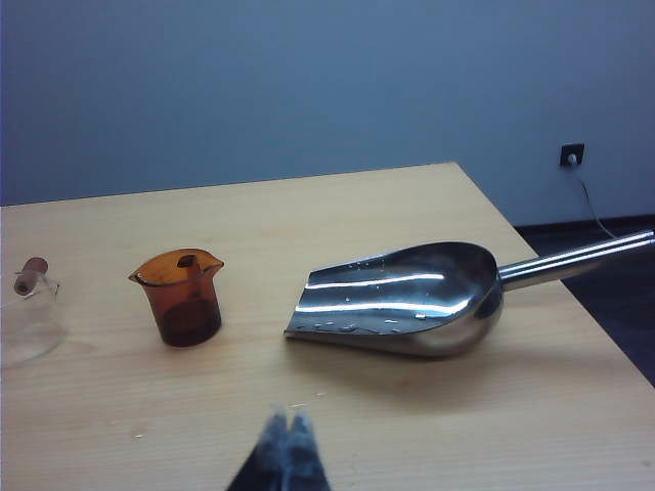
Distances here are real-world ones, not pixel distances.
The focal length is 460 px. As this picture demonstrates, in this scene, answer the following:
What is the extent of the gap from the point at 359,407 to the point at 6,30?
1775 millimetres

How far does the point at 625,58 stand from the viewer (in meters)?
1.734

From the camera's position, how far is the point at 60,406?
1.080ft

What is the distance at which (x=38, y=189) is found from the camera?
175.4 cm

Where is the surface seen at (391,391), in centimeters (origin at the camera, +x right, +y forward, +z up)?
(3.9, 31.4, -9.9)

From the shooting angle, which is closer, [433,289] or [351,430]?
[351,430]

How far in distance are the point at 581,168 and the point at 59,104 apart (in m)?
2.006

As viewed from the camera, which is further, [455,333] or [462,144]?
[462,144]

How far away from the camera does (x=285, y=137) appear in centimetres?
175.2

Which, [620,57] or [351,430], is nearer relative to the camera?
[351,430]

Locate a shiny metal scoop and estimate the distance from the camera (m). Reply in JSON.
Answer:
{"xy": [405, 297], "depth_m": 0.373}

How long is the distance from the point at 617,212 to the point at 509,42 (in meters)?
0.922

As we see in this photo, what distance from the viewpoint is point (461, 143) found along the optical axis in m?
1.850

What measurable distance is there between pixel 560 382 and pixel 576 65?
1.782m

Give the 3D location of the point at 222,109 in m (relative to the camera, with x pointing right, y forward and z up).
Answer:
(-0.398, 1.677, 0.482)

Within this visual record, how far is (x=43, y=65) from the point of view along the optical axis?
1.550m

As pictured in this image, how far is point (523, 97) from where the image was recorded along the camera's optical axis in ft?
5.845

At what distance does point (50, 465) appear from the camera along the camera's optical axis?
28.4 centimetres
